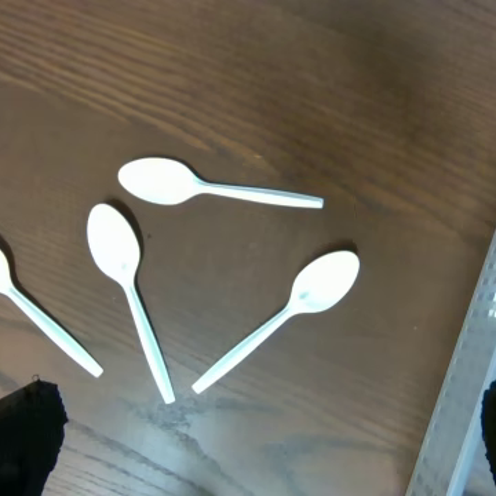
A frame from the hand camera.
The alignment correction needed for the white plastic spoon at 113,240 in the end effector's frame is 12.5 cm to the left and 8.2 cm down.
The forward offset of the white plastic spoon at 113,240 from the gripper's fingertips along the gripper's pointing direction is 25.8 cm.
